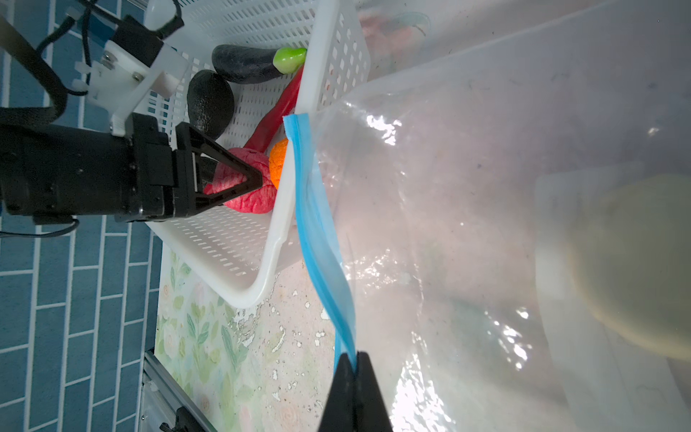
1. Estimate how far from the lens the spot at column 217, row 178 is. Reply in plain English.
0.252m or so.
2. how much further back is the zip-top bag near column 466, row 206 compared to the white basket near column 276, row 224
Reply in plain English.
Roughly 0.032m farther from the camera.
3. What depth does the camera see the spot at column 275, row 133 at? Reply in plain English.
It's roughly 0.313m from the lens.
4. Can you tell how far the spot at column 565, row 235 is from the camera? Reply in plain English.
About 0.159m.
